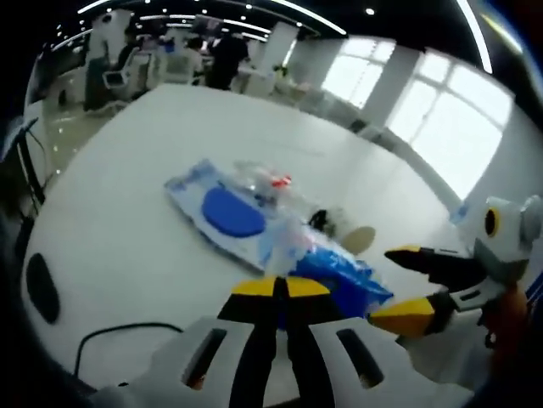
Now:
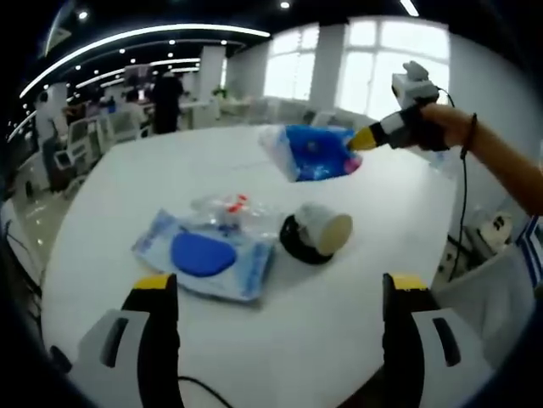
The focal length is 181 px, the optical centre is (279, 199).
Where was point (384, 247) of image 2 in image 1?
[388, 271]
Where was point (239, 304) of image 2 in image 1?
[254, 271]
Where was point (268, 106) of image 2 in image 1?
[323, 100]
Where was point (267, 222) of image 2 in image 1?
[301, 207]
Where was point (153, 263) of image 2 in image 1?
[182, 206]
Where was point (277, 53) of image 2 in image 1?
[348, 54]
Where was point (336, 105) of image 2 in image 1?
[386, 125]
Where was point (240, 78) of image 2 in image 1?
[304, 63]
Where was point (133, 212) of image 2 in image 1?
[173, 152]
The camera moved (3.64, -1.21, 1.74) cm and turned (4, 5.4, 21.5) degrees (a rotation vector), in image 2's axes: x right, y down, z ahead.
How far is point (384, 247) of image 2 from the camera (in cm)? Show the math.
In image 1: (388, 271)
Lens distortion: too large to triangulate
Depth ≈ 30.8 cm
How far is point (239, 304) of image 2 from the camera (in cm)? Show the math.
In image 1: (254, 271)
Lens distortion: too large to triangulate
Depth ≈ 19.5 cm
